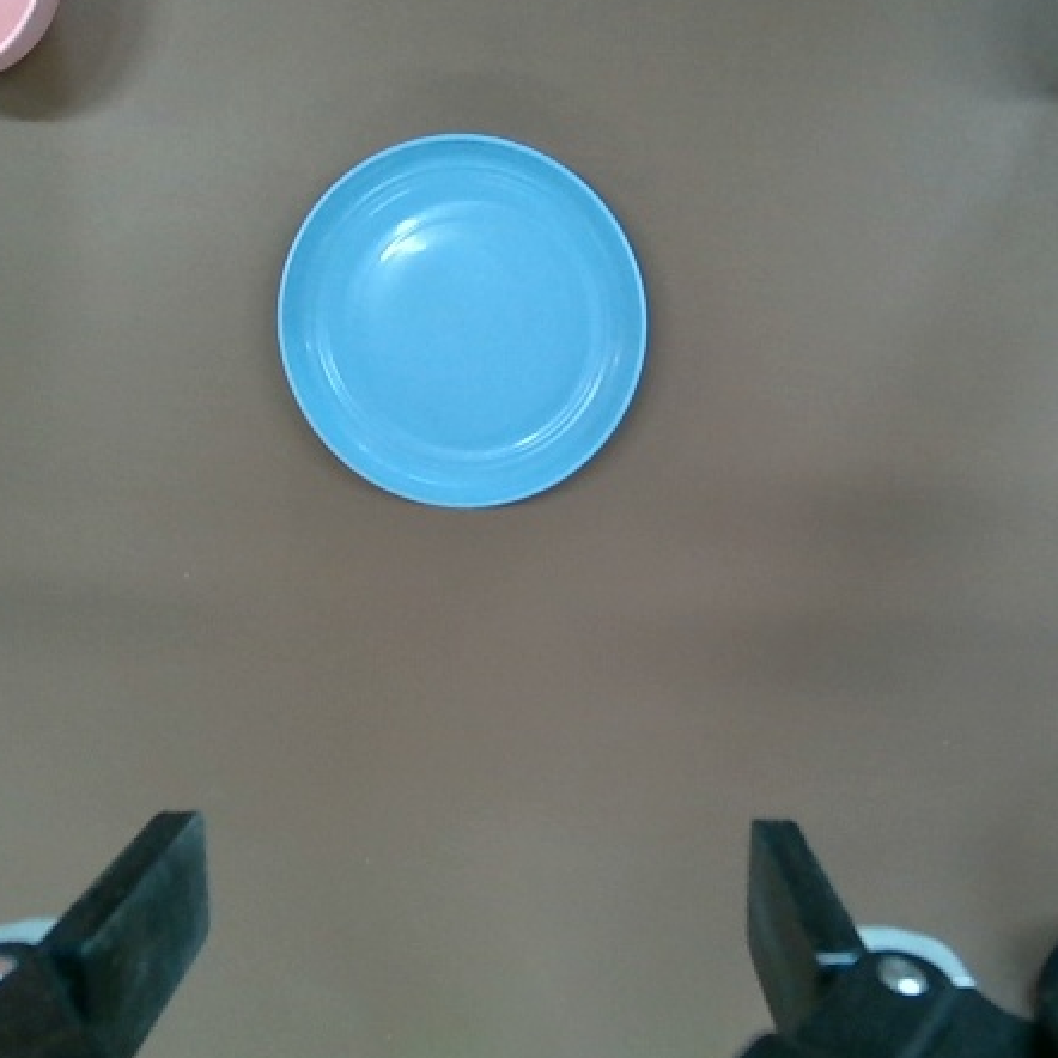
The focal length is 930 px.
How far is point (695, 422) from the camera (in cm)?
53.7
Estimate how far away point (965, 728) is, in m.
0.582
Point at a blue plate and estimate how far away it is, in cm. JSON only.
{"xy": [463, 317], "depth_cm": 51.9}
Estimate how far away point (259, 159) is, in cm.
50.4
